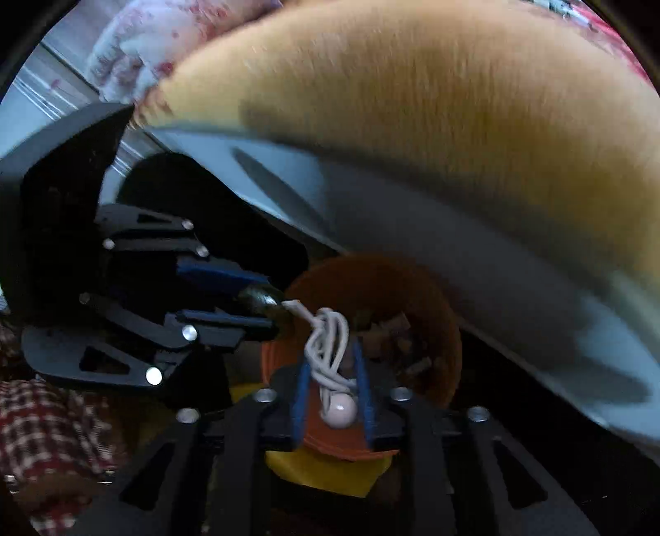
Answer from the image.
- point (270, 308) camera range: 13.8 centimeters.
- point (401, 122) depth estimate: 7.9 centimeters.
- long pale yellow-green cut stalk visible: No.
